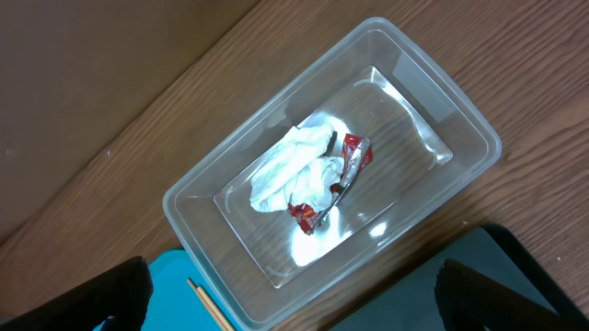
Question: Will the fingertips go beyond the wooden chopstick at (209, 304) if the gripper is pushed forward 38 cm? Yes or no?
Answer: yes

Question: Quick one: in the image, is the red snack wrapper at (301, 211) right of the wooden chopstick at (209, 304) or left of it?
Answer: right

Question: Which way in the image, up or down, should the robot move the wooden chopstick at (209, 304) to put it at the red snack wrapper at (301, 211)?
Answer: up

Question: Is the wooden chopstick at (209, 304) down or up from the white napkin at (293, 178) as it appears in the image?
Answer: down

